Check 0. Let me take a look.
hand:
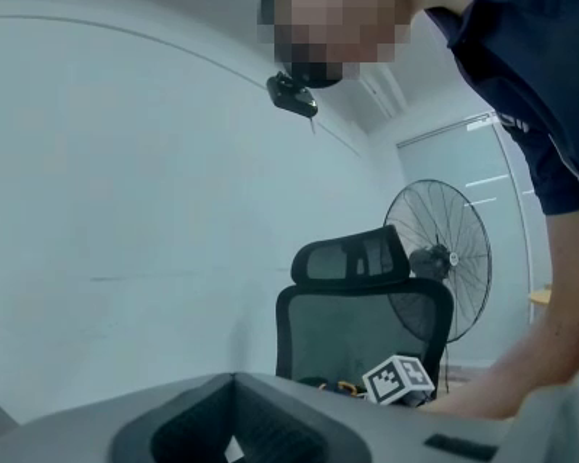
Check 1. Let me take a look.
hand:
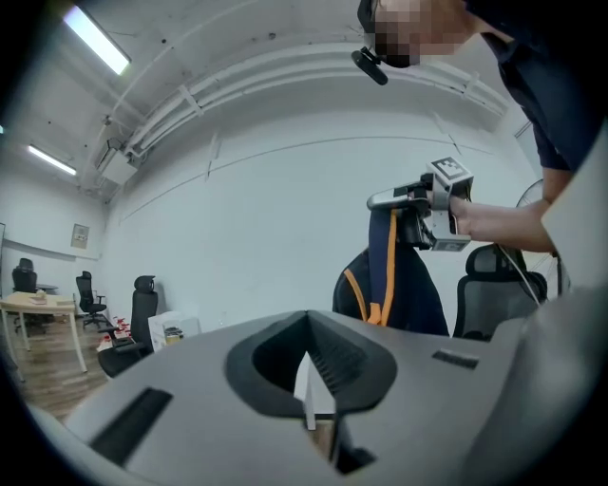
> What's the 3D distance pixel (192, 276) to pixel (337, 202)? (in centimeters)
Approximately 127.0 cm.
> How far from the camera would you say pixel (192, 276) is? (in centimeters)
I'd estimate 99.6 cm.
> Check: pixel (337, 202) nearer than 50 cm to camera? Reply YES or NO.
NO
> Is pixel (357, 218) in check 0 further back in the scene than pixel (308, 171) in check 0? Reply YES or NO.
YES
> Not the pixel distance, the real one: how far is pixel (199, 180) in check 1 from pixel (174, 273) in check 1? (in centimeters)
The distance is about 93.0 cm.
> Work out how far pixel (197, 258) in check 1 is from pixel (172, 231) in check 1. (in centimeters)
I get 51.3 cm.
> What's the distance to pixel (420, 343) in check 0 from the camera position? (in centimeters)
45.8 cm, roughly.
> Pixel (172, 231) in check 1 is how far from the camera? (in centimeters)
113.4 cm, roughly.
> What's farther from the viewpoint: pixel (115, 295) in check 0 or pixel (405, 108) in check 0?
Farther: pixel (405, 108) in check 0
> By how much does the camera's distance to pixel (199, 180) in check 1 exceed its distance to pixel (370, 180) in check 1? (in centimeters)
Around 28.3 cm deeper.
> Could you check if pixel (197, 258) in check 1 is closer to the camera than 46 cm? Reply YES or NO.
NO
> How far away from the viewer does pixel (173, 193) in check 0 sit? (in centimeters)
Its depth is about 67.0 cm.
